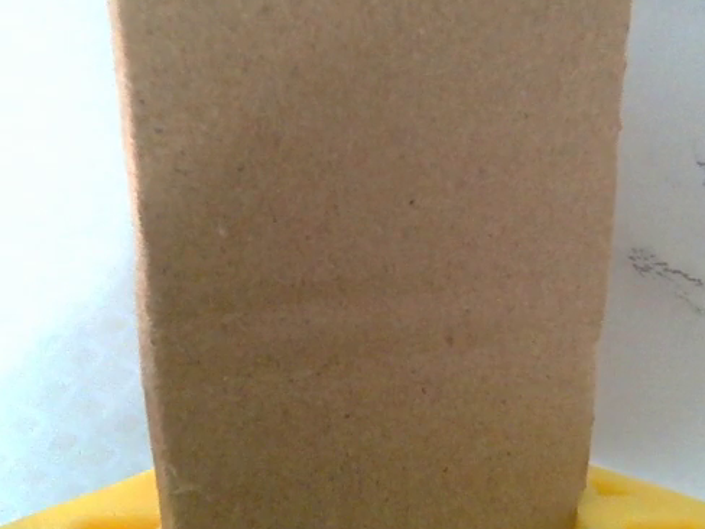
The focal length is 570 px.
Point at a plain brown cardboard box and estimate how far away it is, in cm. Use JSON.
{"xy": [372, 101], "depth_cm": 5.4}
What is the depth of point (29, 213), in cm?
64.6
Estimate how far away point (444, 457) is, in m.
0.06
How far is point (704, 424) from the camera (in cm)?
13.8
